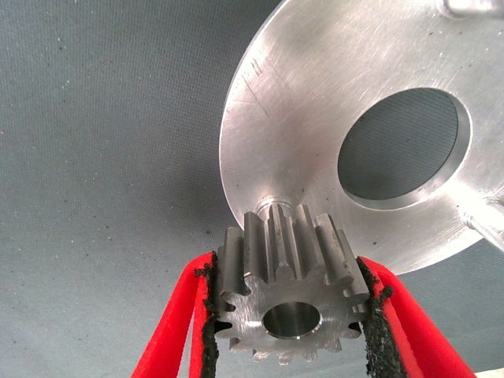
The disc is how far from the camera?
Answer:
around 4.1 in
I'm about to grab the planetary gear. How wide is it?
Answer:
around 1.5 in
